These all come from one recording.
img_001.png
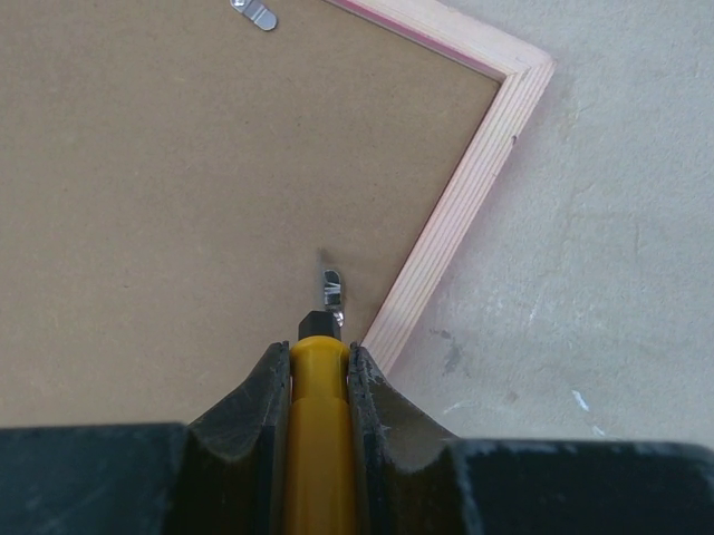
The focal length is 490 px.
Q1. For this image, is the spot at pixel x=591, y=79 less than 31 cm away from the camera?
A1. yes

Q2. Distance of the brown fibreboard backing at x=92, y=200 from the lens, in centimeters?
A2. 20.3

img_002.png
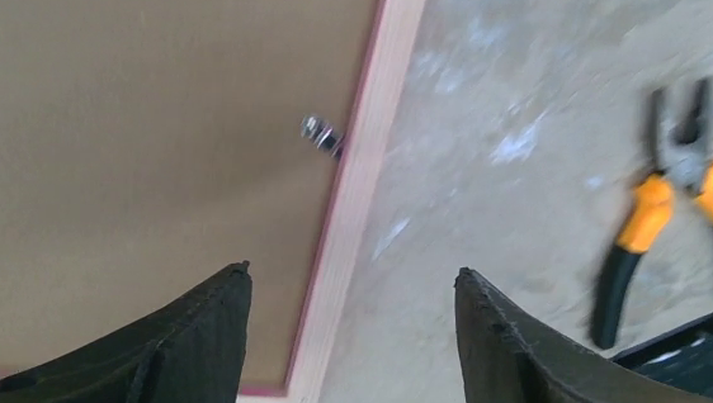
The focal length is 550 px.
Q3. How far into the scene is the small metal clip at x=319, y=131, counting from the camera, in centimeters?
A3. 20.6

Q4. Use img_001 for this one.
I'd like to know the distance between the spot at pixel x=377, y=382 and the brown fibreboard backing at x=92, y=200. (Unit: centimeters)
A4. 16.2

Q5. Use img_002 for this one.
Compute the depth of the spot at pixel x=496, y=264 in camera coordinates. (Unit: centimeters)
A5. 25.7

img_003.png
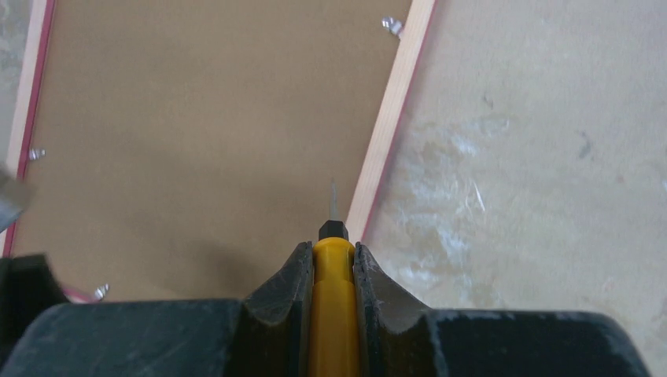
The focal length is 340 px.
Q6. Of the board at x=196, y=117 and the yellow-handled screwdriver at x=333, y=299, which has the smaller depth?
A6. yellow-handled screwdriver

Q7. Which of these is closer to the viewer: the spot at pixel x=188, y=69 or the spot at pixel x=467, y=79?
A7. spot at pixel x=467, y=79

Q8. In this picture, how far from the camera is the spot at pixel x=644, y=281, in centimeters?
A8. 22.3

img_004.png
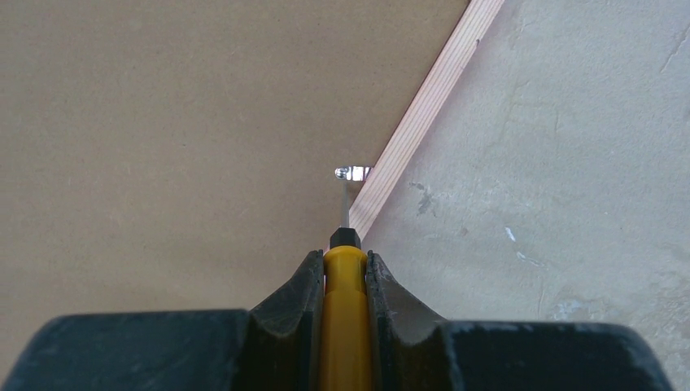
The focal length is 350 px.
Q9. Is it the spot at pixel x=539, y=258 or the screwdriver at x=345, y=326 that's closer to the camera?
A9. screwdriver at x=345, y=326

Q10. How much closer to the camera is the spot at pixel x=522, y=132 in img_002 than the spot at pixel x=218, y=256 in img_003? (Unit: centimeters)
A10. 4.4

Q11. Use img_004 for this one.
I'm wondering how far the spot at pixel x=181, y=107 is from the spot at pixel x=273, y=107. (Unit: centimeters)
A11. 5.2

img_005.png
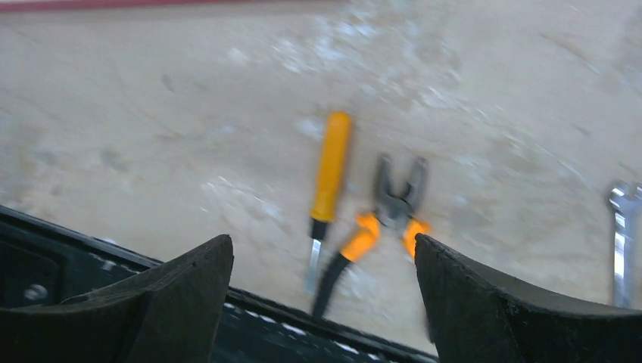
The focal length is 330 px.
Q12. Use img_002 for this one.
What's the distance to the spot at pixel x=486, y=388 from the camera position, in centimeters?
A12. 10.3

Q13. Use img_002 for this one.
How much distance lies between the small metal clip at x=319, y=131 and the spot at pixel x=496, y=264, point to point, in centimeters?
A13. 11.1

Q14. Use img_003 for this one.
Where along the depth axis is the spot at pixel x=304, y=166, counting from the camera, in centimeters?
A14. 25.8

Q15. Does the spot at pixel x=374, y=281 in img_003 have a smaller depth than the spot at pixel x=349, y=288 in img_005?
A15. yes

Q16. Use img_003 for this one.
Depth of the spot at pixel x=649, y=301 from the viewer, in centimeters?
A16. 22.3

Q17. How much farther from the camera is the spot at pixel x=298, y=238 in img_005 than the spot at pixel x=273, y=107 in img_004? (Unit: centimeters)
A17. 5.0

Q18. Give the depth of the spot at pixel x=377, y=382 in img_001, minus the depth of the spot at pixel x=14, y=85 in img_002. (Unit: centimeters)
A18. -7.1

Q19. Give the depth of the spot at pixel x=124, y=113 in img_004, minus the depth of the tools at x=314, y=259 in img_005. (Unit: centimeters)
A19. -5.0

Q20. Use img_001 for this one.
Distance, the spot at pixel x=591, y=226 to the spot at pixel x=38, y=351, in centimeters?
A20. 24.0

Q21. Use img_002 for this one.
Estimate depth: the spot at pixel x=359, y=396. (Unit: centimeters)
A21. 26.7

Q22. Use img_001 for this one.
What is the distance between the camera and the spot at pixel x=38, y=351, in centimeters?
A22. 20.3

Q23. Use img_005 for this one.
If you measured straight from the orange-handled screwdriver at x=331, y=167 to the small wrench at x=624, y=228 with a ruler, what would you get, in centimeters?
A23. 19.8

